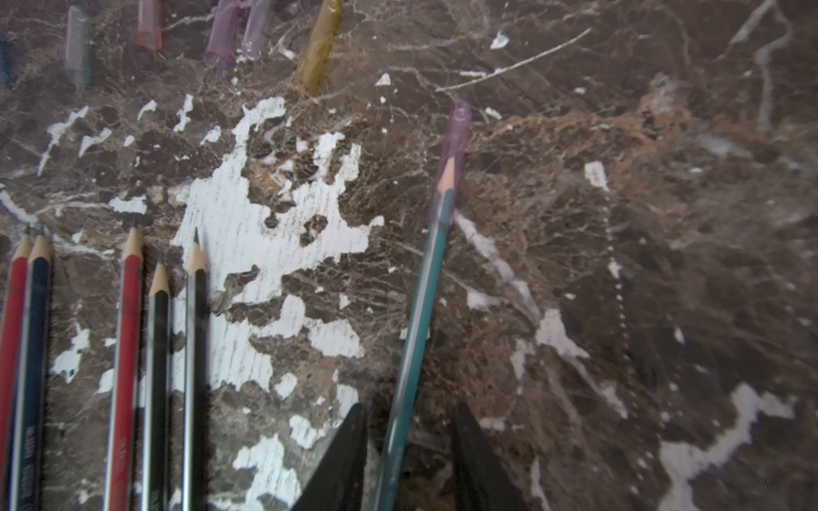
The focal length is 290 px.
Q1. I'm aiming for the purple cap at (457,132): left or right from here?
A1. right

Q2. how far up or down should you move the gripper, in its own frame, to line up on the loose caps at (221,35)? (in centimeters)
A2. up by 11.8 centimeters

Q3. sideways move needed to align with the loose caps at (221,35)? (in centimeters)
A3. left by 10.0 centimeters

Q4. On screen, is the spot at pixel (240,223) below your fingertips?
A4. no

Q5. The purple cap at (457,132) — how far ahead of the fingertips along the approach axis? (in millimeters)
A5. 64 millimeters

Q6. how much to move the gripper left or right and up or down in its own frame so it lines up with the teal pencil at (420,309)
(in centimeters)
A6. right by 0.5 centimeters / up by 2.6 centimeters

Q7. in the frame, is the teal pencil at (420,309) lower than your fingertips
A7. no

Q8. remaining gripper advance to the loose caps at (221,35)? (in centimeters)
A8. 12.1 centimeters

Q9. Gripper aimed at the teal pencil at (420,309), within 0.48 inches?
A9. no

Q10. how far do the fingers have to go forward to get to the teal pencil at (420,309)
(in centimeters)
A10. 2.2 centimeters

